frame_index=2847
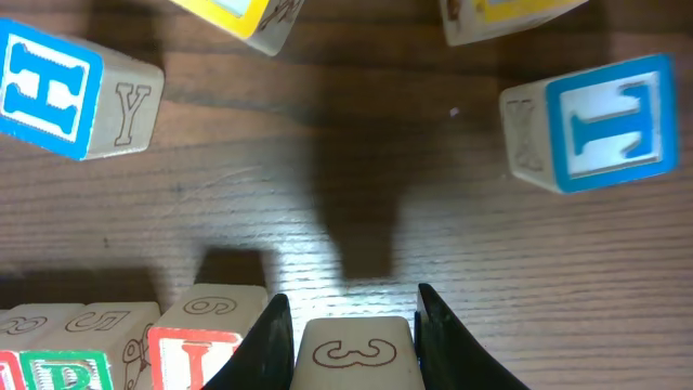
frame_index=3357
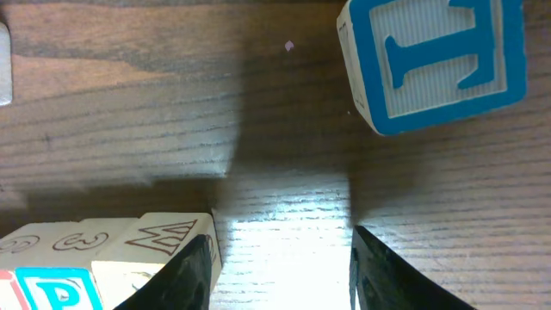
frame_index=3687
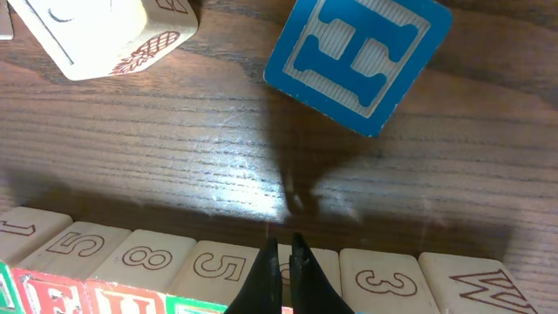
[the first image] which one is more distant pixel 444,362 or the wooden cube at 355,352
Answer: wooden cube at 355,352
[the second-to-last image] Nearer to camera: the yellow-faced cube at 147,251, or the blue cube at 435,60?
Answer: blue cube
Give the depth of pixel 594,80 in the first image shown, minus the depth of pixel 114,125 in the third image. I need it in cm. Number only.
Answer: -2.3
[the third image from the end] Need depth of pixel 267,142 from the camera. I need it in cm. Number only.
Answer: 12.4
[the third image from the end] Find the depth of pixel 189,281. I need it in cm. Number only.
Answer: 13.7
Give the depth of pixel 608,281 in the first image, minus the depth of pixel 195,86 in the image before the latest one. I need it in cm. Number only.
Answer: 3.2
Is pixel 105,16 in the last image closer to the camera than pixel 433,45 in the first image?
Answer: Yes.
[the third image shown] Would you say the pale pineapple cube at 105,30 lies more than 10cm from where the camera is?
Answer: No.
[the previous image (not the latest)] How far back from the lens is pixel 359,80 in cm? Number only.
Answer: 6.5
